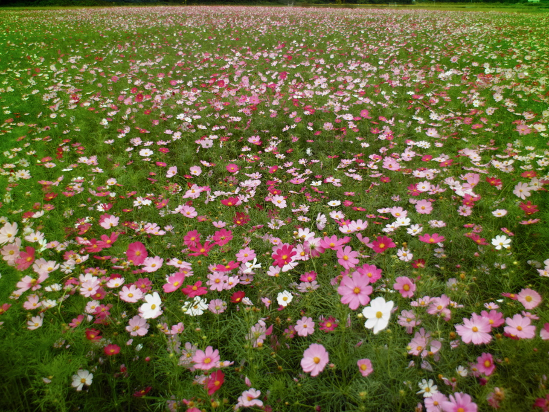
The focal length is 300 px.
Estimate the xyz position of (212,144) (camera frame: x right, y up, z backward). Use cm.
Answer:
(-53, 52, -252)

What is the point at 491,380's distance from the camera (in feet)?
3.28

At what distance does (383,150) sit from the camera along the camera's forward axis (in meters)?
2.51

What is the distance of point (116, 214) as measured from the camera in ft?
6.13

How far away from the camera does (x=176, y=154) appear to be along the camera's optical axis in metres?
2.67

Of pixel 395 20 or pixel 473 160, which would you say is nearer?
pixel 473 160

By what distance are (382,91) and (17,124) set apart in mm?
4134

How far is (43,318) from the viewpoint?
4.04 feet

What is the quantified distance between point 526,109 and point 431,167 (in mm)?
1684

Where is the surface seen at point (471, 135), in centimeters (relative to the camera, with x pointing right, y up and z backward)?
(181, 65, -276)

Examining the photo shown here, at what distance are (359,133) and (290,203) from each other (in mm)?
1348

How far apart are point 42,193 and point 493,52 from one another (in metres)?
7.10

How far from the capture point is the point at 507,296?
1197 millimetres

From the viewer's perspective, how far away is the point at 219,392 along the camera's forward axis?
1030 millimetres

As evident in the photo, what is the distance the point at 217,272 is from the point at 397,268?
889mm

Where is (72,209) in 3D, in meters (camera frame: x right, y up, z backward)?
(-1.28, -0.02, -1.85)

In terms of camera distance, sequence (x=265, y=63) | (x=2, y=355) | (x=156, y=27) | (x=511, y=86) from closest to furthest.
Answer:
(x=2, y=355), (x=511, y=86), (x=265, y=63), (x=156, y=27)

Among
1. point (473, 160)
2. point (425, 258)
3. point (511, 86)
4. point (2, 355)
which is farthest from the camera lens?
point (511, 86)

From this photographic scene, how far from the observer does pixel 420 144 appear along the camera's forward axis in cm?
250

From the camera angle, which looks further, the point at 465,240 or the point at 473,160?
the point at 473,160

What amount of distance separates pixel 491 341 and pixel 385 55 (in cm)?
577

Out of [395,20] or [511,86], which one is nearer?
[511,86]

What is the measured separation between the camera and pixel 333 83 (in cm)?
419
